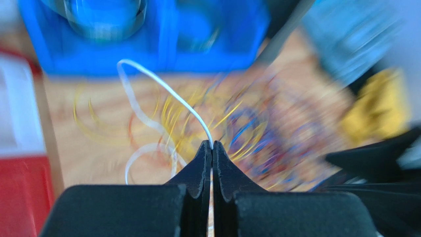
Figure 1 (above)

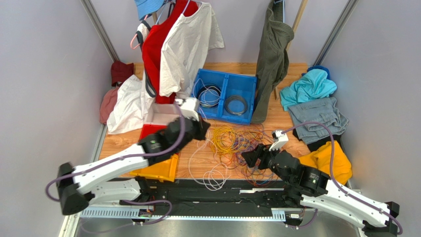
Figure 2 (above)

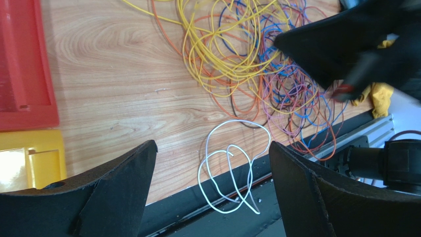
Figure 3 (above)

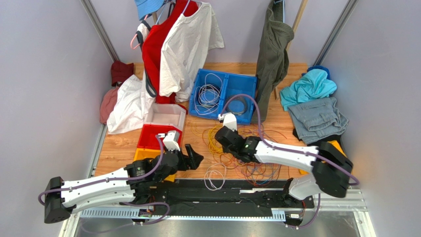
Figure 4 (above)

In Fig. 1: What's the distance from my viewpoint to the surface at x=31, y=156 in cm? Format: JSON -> {"estimate_cm": 25.8}
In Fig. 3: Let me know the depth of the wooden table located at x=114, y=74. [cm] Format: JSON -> {"estimate_cm": 21.3}
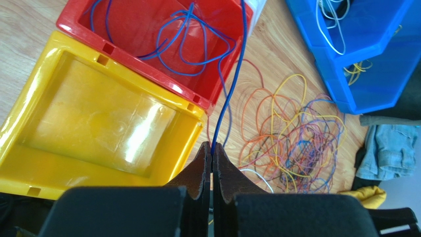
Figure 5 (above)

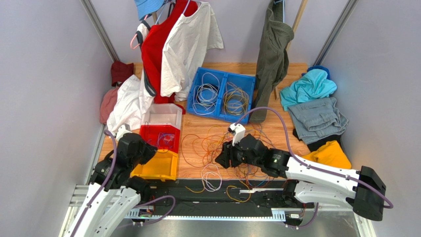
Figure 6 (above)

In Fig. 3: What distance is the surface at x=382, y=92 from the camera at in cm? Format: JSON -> {"estimate_cm": 53.1}
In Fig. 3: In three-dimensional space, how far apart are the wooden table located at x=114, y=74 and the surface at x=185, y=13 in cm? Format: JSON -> {"estimate_cm": 11.9}
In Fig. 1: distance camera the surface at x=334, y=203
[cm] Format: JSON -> {"estimate_cm": 3.1}
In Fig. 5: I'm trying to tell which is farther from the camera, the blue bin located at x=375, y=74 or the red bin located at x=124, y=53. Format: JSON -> {"estimate": "blue bin"}
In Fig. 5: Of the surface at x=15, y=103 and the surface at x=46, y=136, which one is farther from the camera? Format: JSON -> {"estimate": "surface at x=46, y=136"}
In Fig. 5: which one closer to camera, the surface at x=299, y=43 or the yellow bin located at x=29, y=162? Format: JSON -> {"estimate": "yellow bin located at x=29, y=162"}
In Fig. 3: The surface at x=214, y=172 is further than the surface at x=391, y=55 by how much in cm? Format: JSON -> {"estimate_cm": 12.8}
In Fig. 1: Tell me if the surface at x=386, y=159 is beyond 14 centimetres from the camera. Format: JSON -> {"estimate": true}
